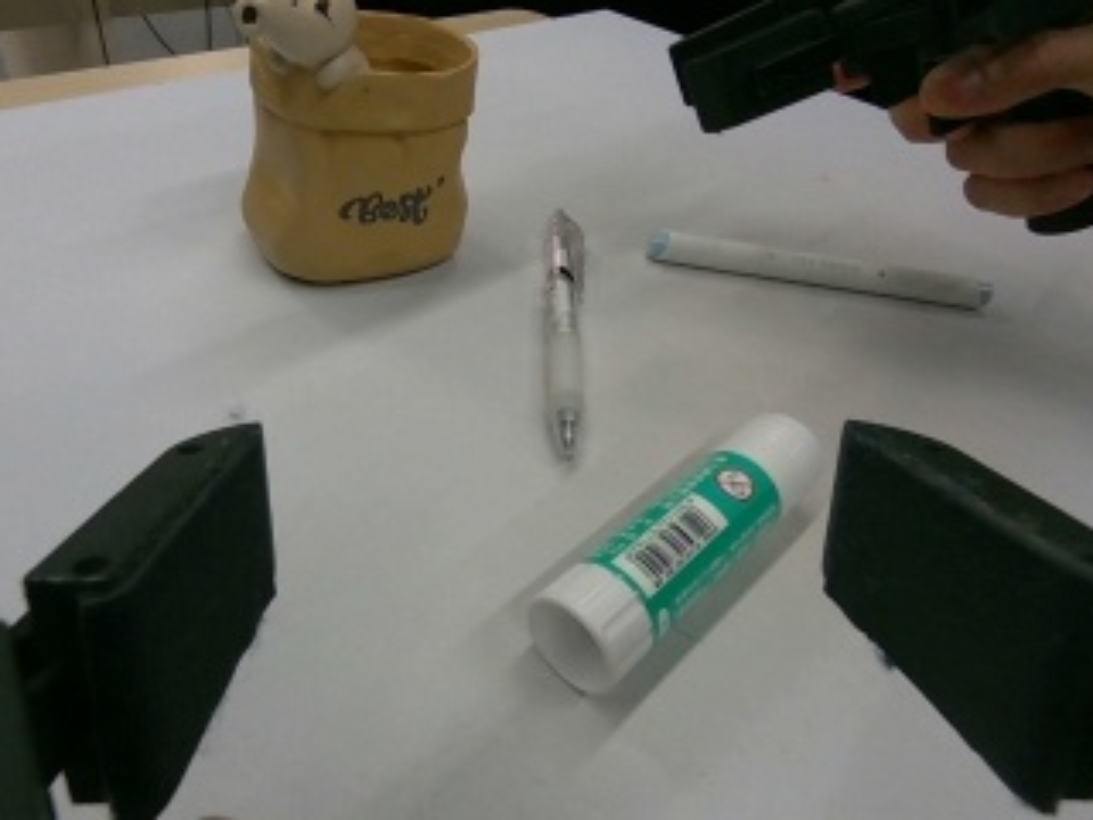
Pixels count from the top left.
**Determine the physical width of the green printed label.**
around 0.9 in

**Which of the glue stick and the pen seen at (718,254) is at the front, depth-wise?**
the glue stick

**Grasp planning: width of the glue stick?**
around 0.9 in

